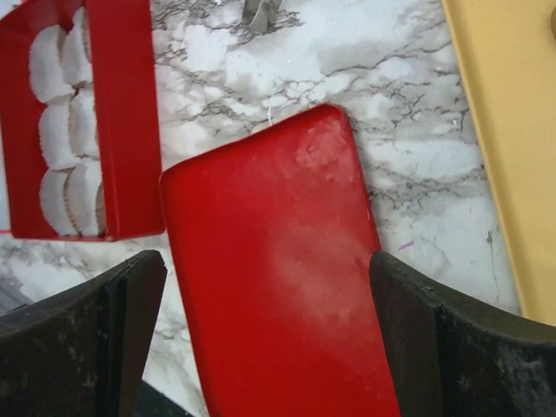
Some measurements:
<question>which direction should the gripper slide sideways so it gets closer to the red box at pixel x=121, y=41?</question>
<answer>left</answer>
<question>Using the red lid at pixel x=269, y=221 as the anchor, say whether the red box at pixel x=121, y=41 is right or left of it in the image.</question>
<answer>left</answer>
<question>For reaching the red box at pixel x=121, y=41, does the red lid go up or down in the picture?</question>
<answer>up</answer>
